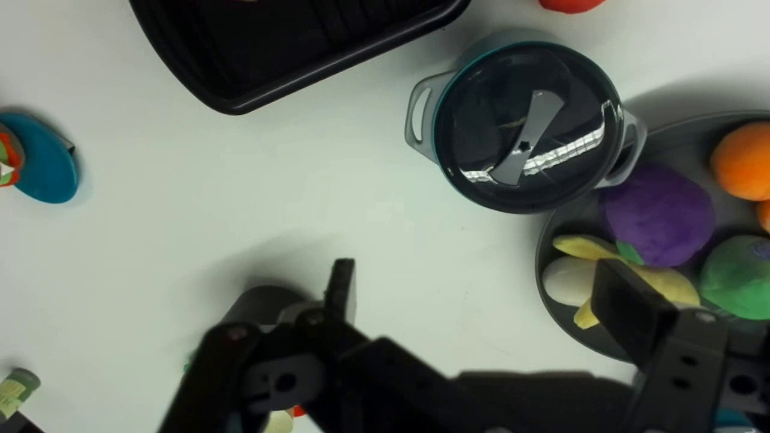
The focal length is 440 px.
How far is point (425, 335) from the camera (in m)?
0.506
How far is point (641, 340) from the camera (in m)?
0.129
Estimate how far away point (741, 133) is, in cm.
31.4
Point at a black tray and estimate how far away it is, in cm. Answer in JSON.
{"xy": [247, 50], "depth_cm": 36.7}
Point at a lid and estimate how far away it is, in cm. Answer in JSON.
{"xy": [527, 134], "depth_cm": 26.6}
